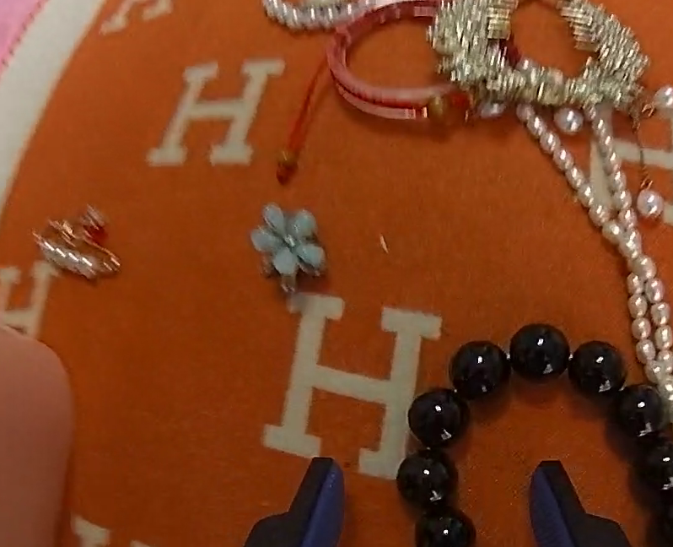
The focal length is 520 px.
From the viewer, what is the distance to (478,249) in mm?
156

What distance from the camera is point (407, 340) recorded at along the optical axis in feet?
0.49

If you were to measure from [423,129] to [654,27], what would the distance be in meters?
0.12

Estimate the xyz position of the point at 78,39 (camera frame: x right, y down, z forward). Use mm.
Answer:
(-144, -130, 237)

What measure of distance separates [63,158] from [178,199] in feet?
0.24

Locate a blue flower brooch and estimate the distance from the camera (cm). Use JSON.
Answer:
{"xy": [288, 248], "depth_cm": 15.9}

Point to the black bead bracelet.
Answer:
(537,353)

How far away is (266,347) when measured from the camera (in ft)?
0.52

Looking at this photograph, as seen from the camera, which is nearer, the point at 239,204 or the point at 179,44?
the point at 239,204

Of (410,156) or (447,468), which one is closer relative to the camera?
(447,468)

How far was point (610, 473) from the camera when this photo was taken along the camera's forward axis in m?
0.13

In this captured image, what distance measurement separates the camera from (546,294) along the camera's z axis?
147 millimetres

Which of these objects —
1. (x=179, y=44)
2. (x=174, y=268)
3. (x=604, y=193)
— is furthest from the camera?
(x=179, y=44)

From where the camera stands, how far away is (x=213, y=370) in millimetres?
160

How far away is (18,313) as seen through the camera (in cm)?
18.6

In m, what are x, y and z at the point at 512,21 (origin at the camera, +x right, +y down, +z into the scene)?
(0.066, -0.105, 0.183)

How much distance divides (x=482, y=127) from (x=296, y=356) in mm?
99

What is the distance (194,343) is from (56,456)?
0.223 feet

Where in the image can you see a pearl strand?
[646,274]

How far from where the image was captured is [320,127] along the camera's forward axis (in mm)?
181

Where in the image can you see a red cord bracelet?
(384, 64)
